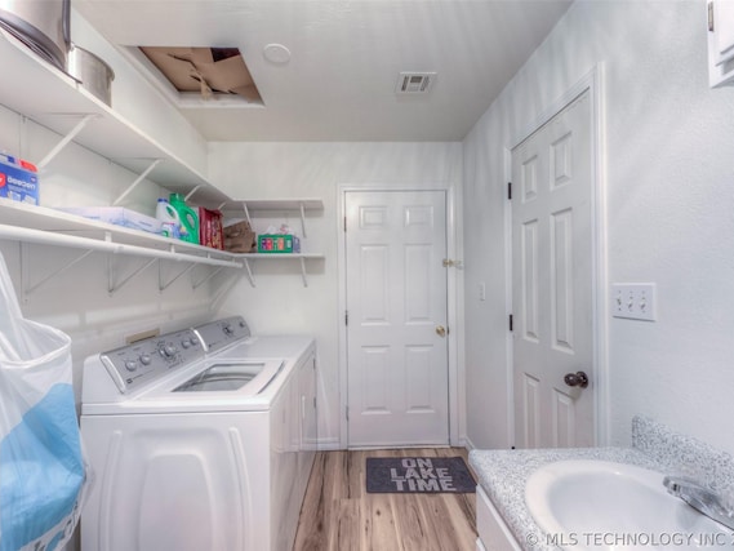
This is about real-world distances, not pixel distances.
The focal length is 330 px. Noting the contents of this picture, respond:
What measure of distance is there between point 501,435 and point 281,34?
2.43m

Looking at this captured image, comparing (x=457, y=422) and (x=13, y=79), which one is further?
(x=457, y=422)

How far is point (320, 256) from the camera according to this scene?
92.5 inches

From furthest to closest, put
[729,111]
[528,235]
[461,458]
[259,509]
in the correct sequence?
[461,458] > [528,235] > [259,509] > [729,111]

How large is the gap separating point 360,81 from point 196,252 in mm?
1399

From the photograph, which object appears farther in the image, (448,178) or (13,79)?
(448,178)

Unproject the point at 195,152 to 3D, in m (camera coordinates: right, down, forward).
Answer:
(-1.25, -0.89, 2.34)

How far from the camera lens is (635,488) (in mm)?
801

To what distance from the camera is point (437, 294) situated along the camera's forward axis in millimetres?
2636

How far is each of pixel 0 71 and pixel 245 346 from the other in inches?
64.4

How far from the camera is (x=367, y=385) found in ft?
8.56

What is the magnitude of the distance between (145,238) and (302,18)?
1.13 m

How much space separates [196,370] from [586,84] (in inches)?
81.7

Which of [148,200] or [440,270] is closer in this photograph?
[148,200]

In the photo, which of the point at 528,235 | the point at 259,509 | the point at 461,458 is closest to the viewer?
the point at 259,509

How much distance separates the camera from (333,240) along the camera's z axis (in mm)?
2603

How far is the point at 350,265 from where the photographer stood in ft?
8.55

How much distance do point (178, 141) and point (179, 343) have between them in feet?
4.38

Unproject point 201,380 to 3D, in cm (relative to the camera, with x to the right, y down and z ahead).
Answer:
(-78, 49, 152)

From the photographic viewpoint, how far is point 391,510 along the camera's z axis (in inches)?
74.3

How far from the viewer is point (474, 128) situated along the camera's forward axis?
2380 millimetres

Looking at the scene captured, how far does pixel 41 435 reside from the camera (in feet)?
2.58

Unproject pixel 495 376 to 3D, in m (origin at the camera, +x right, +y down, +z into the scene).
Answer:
(0.80, 0.63, 2.04)
